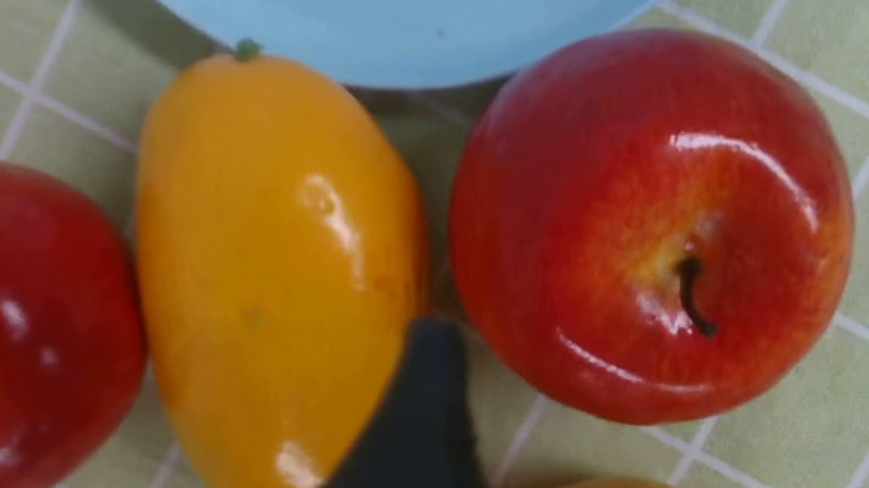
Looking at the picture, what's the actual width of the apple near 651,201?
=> 7.8 cm
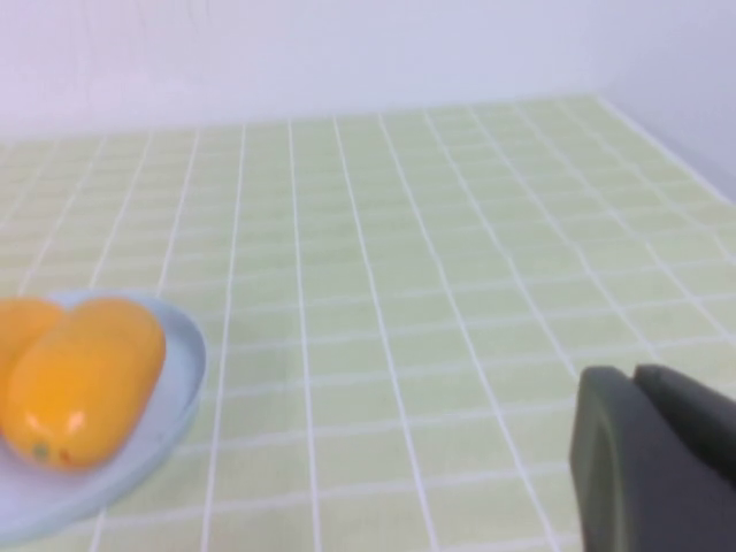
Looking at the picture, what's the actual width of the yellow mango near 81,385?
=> 6.2 cm
